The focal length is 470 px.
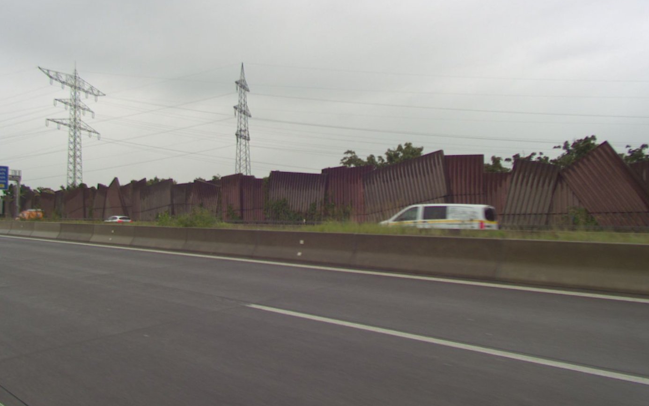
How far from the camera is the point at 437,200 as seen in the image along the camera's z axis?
108 ft

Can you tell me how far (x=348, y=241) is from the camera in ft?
38.9

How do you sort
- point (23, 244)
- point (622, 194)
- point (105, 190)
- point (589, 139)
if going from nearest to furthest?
1. point (23, 244)
2. point (622, 194)
3. point (589, 139)
4. point (105, 190)

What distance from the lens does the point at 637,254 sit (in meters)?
8.31

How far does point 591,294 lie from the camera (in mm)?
8149

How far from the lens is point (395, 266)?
10.8 meters

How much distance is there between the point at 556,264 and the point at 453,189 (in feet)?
78.9

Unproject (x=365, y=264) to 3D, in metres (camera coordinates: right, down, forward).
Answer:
(0.96, 1.45, 11.41)

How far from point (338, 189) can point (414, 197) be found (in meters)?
6.97

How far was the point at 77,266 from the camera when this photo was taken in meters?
12.0

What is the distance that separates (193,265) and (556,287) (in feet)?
28.3

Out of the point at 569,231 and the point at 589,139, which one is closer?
the point at 569,231

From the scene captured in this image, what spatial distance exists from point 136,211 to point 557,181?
4746cm

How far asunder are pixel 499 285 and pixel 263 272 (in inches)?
199

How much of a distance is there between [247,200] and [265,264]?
33160mm

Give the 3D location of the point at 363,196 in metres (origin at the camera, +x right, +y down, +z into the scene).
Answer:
(2.97, -0.49, 36.93)

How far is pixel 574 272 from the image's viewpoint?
345 inches

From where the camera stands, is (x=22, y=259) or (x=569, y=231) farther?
(x=22, y=259)

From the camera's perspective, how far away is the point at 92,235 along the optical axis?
66.6 feet

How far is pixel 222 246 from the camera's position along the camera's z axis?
14.8m

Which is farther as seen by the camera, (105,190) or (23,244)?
(105,190)

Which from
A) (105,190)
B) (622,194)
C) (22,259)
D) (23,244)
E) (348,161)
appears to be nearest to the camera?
(22,259)

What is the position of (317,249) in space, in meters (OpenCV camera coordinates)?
(-0.21, 1.19, 12.43)
